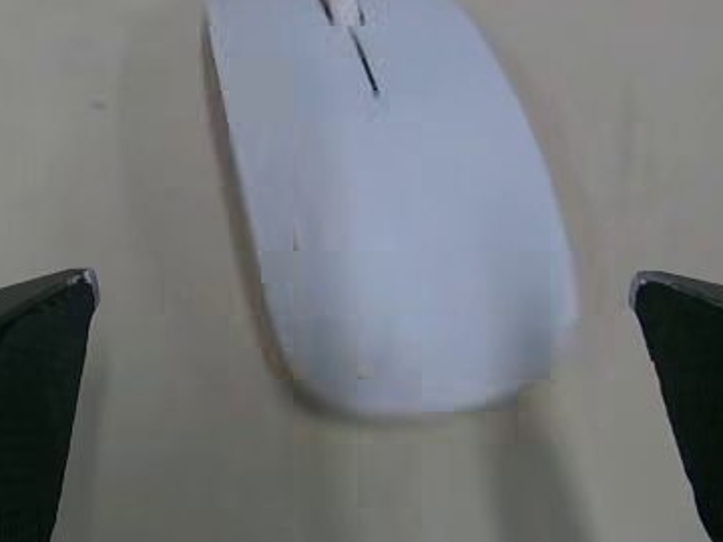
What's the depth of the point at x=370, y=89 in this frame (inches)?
5.8in, roughly.
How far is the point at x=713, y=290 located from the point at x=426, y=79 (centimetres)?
roughly 7.5cm
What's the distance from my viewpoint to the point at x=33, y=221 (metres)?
0.139m, roughly.
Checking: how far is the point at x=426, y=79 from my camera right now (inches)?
Its depth is about 5.9in.
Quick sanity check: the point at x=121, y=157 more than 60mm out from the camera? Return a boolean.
True
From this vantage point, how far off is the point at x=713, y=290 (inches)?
That's 3.6in.
